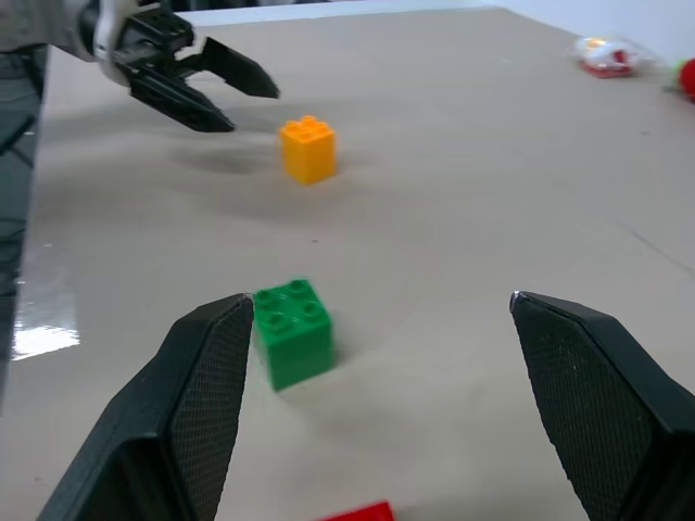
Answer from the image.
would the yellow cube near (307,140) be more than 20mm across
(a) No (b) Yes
b
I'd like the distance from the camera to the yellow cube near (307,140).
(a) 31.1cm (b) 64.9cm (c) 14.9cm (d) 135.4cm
a
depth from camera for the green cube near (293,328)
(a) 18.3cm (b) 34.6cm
a
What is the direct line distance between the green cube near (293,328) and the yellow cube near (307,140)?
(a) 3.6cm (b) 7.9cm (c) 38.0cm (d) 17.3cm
d
